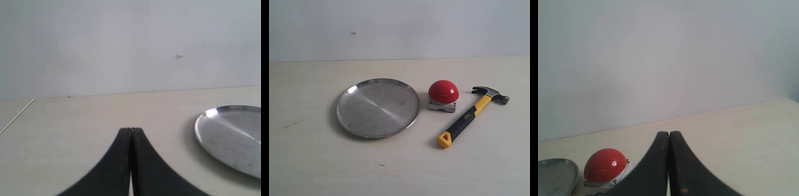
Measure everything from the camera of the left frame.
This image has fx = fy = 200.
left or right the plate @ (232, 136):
Right
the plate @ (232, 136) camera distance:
450 millimeters
